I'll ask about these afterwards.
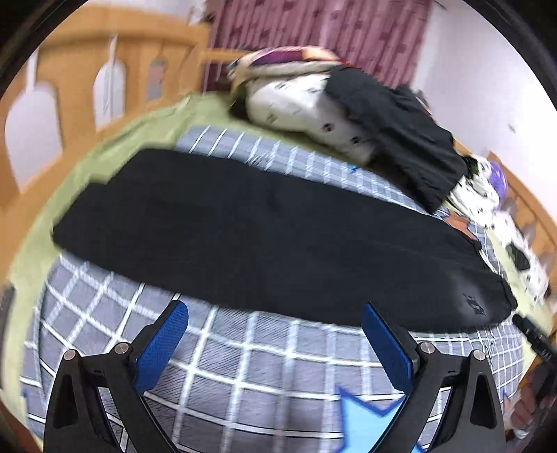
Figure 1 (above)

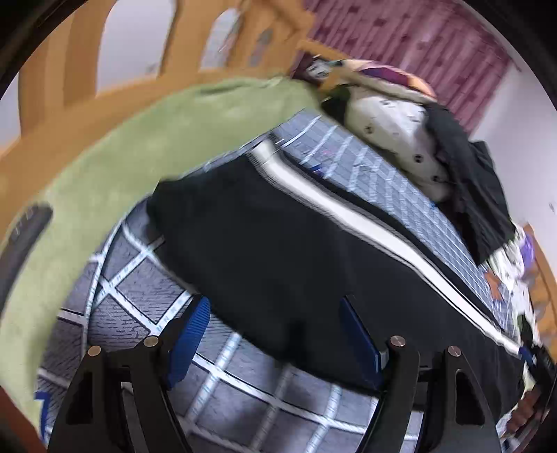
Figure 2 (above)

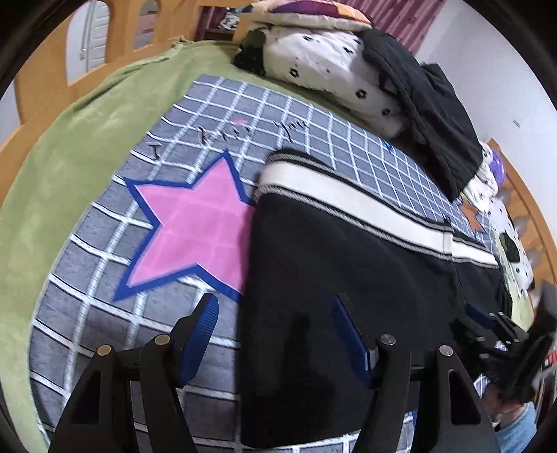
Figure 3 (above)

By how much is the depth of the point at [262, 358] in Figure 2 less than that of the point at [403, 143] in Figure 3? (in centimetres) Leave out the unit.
34.8
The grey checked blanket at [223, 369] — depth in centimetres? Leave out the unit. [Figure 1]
16.0
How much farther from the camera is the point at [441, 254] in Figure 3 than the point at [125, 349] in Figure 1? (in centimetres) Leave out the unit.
16.7
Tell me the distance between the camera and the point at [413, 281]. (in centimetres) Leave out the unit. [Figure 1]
26.6
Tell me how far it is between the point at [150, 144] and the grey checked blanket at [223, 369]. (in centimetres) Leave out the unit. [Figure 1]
48.3
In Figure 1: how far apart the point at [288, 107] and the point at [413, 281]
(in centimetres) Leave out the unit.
52.4
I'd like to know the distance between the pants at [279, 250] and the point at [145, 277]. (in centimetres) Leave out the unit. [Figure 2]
10.8
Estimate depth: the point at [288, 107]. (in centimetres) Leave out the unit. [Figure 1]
51.4
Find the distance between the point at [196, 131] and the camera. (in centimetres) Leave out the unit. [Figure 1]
43.3
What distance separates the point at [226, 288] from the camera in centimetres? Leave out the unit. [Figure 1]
21.9
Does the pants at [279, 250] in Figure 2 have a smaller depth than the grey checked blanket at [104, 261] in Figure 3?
no
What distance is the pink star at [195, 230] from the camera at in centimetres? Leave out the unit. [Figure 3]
17.1
